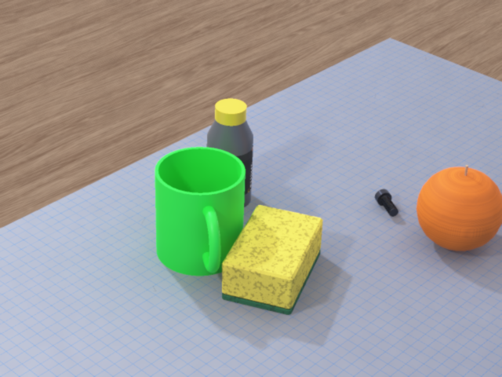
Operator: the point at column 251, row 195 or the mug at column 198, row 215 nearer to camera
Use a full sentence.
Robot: Between the point at column 251, row 195 and the mug at column 198, row 215, the one closer to the camera is the mug at column 198, row 215.
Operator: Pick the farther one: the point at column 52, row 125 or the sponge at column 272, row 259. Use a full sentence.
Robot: Of the point at column 52, row 125 and the sponge at column 272, row 259, the one sitting further away is the point at column 52, row 125.
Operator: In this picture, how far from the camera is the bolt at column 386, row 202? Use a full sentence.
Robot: The distance between the lens and the bolt at column 386, row 202 is 108.9 centimeters.
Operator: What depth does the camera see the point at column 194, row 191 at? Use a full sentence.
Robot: Seen from the camera, the point at column 194, row 191 lies at a depth of 104.1 centimeters.
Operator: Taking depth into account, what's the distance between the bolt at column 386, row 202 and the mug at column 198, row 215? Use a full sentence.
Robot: A straight line from the bolt at column 386, row 202 to the mug at column 198, row 215 would be 22.0 centimeters long.
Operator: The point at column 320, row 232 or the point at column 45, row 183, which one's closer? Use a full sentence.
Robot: Comparing the point at column 45, row 183 and the point at column 320, row 232, the smaller distance from the camera belongs to the point at column 320, row 232.
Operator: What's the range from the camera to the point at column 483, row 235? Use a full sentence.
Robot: Along the camera's viewing axis, the point at column 483, row 235 is 100.8 centimeters out.
